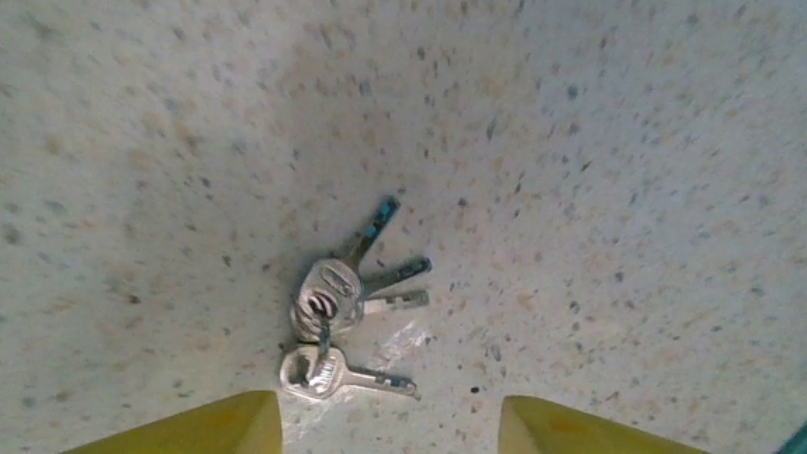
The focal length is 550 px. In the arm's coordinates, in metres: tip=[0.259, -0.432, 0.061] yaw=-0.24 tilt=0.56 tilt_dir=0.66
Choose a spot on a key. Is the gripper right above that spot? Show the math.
Key: at (311, 378)
Going straight down, the gripper lands at: (321, 350)
Offset right in the picture ≈ -0.002 m
Offset up in the picture ≈ -0.007 m
Picture right, in the arm's axes = (cos(yaw), sin(yaw)) = (cos(-0.24), sin(-0.24)) = (0.971, -0.238)
Picture up, in the arm's axes = (-sin(yaw), cos(yaw)) = (0.238, 0.971)
Move = offset right × picture right + offset up × picture up = -0.002 × (0.971, -0.238) + (-0.007) × (0.238, 0.971) = (-0.004, -0.006) m
Target = tip + move = (0.259, -0.432) + (-0.004, -0.006) = (0.255, -0.438) m
Distance to move = √((-0.004)² + (-0.006)²) = 0.007 m
Lined up (within 0.02 m)? 0.007 < 0.02, so yes
